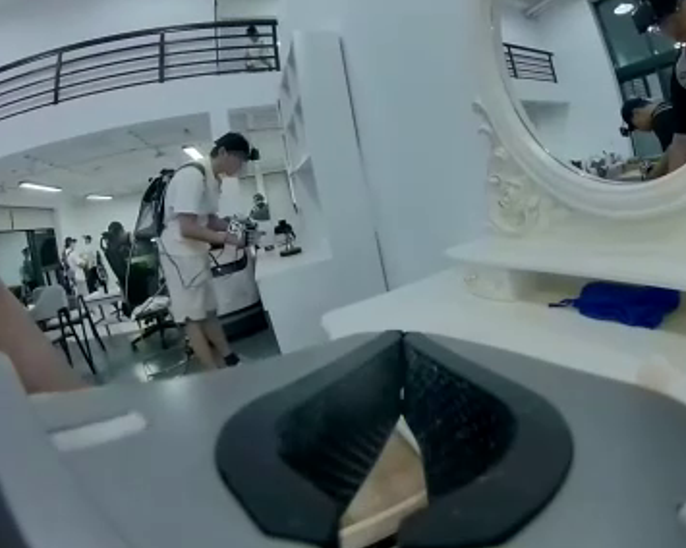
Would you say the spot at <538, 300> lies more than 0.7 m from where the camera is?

Nope.

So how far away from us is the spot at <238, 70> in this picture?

Approximately 321 cm.

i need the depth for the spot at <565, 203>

Approximately 41 cm.

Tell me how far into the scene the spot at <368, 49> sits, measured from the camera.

Approximately 96 cm.

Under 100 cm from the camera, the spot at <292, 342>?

Nope.

